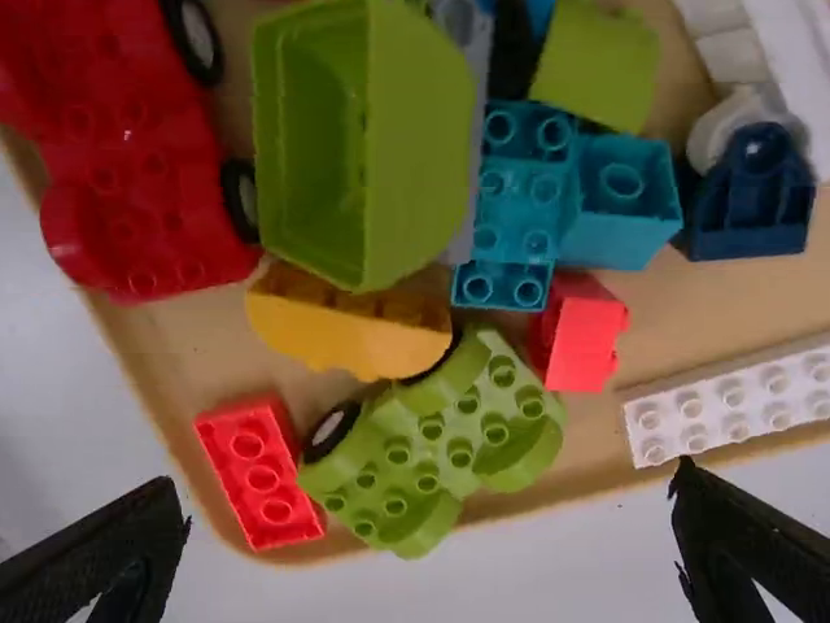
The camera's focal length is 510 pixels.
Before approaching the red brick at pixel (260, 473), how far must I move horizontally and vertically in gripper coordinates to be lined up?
left by 67 millimeters; down by 73 millimeters
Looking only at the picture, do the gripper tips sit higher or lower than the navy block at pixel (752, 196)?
lower
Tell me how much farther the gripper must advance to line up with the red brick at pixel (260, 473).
about 84 millimeters
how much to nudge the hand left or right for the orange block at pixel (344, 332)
left by 26 millimeters
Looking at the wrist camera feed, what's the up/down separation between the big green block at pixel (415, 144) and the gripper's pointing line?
up by 57 millimeters
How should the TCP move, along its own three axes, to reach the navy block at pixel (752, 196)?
right by 92 millimeters; up by 41 millimeters; forward by 73 millimeters
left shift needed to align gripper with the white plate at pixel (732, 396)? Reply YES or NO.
NO
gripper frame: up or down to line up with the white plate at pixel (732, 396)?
down
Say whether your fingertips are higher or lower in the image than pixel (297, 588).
higher
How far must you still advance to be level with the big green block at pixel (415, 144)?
about 52 millimeters
